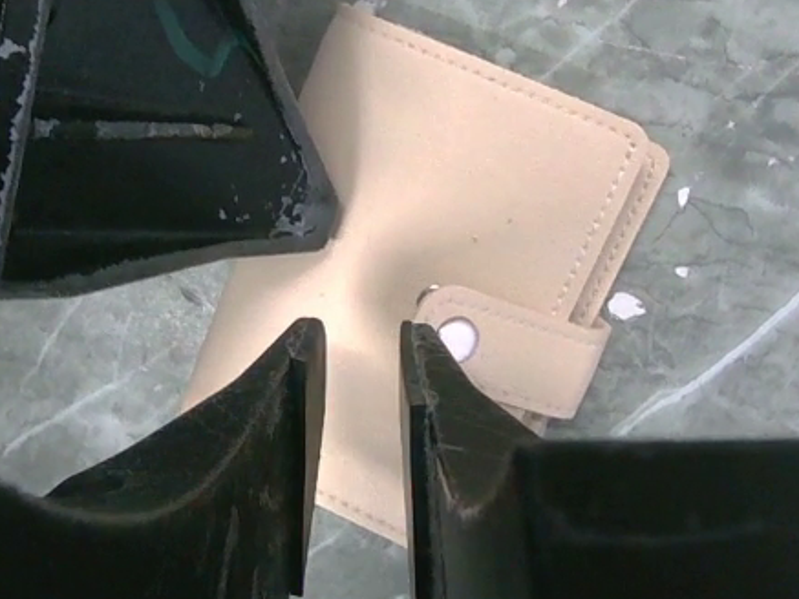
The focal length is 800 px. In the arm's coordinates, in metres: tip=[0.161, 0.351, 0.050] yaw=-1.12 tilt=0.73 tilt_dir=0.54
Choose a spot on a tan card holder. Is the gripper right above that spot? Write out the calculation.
Tan card holder: pixel (494, 178)
Going straight down, the gripper lands at: (377, 309)
Gap right in the picture ≈ 0.025 m
Gap up in the picture ≈ 0.029 m
Picture right, in the arm's axes = (cos(yaw), sin(yaw)) = (cos(-1.12), sin(-1.12)) = (0.436, -0.900)
Picture up, in the arm's axes = (-sin(yaw), cos(yaw)) = (0.900, 0.436)
Move = gap right × picture right + gap up × picture up = 0.025 × (0.436, -0.900) + 0.029 × (0.900, 0.436) = (0.037, -0.010) m
Target = tip + move = (0.161, 0.351) + (0.037, -0.010) = (0.198, 0.341) m
Distance to move = √(0.037² + (-0.010)²) = 0.038 m
Lined up (within 0.02 m)? 0.038 ≥ 0.02, so no
